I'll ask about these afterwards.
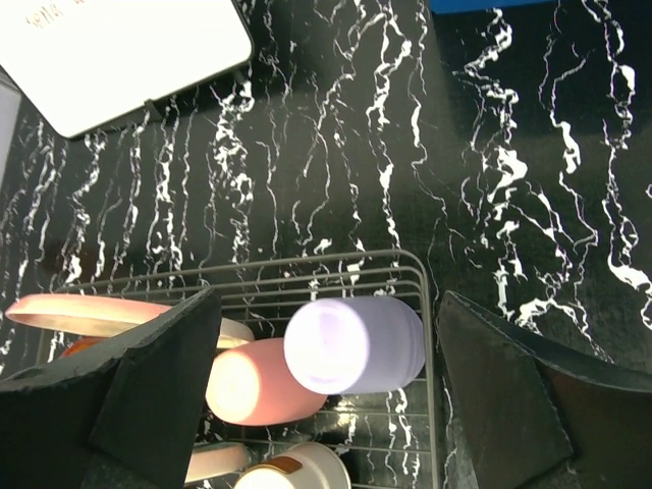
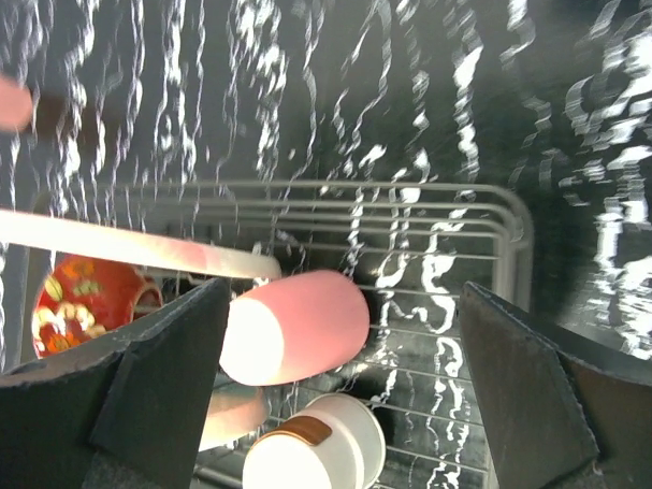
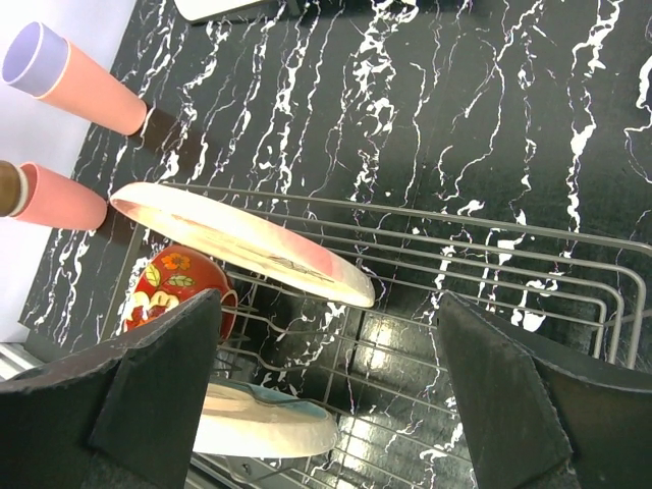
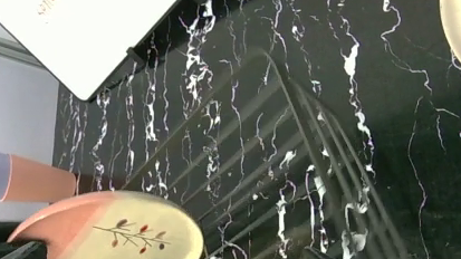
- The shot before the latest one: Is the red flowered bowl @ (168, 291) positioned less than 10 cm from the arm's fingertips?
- Nope
